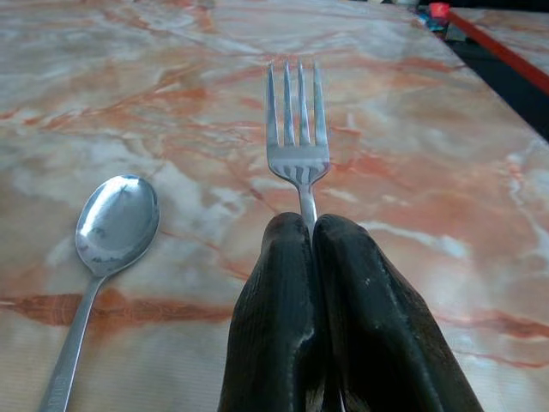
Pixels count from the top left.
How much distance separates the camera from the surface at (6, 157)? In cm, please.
22.8

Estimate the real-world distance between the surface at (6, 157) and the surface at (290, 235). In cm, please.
23.8

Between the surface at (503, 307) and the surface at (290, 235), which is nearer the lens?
surface at (290, 235)

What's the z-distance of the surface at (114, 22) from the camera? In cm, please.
47.7

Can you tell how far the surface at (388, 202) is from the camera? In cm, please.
22.0

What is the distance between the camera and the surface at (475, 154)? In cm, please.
27.5

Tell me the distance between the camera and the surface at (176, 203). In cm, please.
20.3

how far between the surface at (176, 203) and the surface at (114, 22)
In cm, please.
40.7

